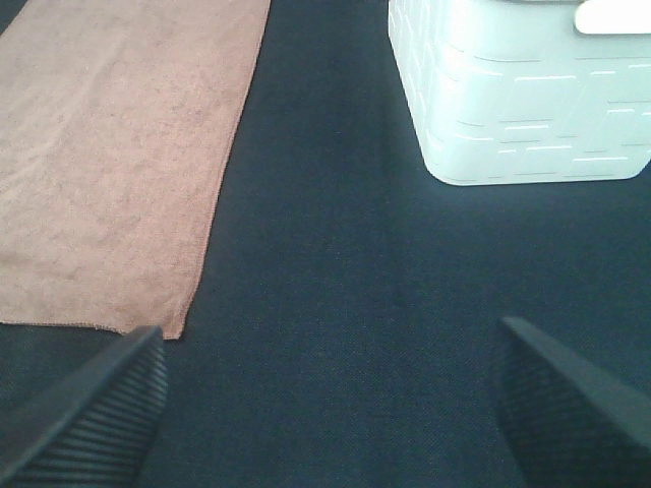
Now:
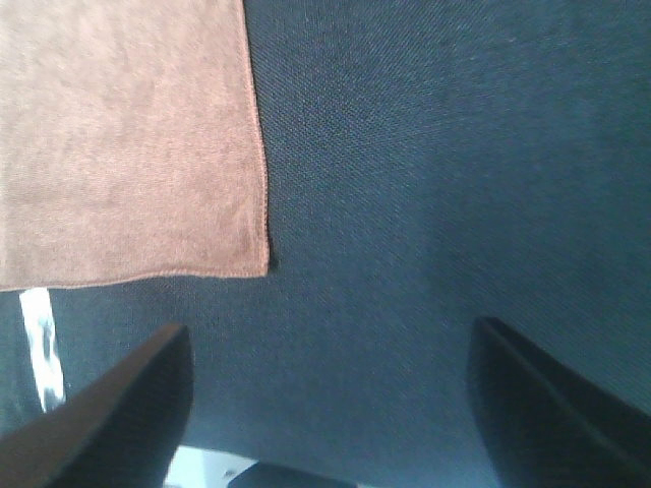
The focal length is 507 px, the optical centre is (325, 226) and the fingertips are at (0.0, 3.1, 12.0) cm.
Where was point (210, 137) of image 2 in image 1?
[167, 255]
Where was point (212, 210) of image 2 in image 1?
[150, 296]
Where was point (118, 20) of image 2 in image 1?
[131, 183]
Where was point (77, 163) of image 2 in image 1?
[57, 247]
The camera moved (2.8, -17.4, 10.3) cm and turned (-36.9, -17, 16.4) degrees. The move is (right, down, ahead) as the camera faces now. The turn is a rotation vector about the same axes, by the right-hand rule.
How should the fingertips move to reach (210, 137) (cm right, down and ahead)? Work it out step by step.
Same point in image 1: (167, 255)
Lens distortion: small
Without the rotation = (167, 255) rotated by (36.9, 17, -16.4) degrees = (277, -70)
Disparity in y = -70 − 137 = -207 px
Pixels from centre = -70 − 226 = -296 px
Depth = (focal length × move down − pixels from centre × move ahead) ÷ disparity = (507 × (-17.4) − (-296) × 10.3) ÷ (-207) = (-8821.8 − (-3048.8)) ÷ (-207) = -5773 ÷ (-207) = 27.9 cm
Right of the camera = (x − centre x) × depth ÷ focal length = (210 − 325) × 27.9 ÷ 507 = -6.3 cm
Down from the camera = (y − centre y) × depth ÷ focal length = (137 − 226) × 27.9 ÷ 507 = -4.9 cm
Offset = (right, down, depth) − fingertips = (-6.3, -4.9, 27.9) − (0.0, 3.1, 12.0) = (-6.3, -8.0, 15.9) cm
Is that point where the fingertips would close? no
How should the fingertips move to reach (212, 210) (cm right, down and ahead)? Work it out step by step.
Same point in image 1: (150, 296)
Lens distortion: small
Without the rotation = (150, 296) rotated by (36.9, 17, -16.4) degrees = (278, -17)
Disparity in y = -17 − 210 = -227 px
Pixels from centre = -17 − 226 = -243 px
Depth = (focal length × move down − pixels from centre × move ahead) ÷ disparity = (507 × (-17.4) − (-243) × 10.3) ÷ (-227) = (-8821.8 − (-2502.9)) ÷ (-227) = -6318.9 ÷ (-227) = 27.8 cm
Right of the camera = (x − centre x) × depth ÷ focal length = (212 − 325) × 27.8 ÷ 507 = -6.2 cm
Down from the camera = (y − centre y) × depth ÷ focal length = (210 − 226) × 27.8 ÷ 507 = -0.9 cm
Offset = (right, down, depth) − fingertips = (-6.2, -0.9, 27.8) − (0.0, 3.1, 12.0) = (-6.2, -4.0, 15.8) cm
Is that point where the fingertips would close? no
